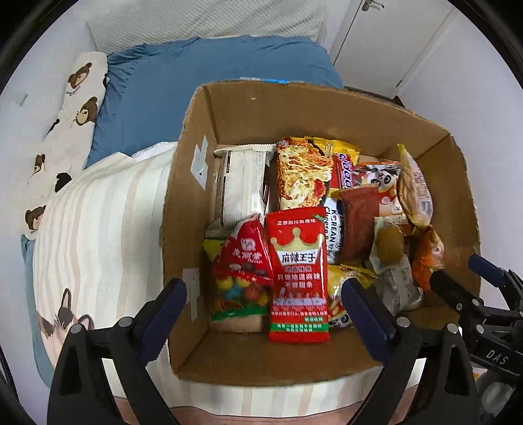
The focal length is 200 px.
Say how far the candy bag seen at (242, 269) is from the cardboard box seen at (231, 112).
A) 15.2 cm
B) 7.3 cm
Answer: A
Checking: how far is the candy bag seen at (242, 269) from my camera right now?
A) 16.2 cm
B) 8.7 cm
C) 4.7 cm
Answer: A
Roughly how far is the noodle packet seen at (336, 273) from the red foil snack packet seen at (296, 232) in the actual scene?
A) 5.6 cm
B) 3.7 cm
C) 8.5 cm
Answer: A
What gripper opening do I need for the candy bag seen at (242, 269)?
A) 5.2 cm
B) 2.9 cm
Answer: A
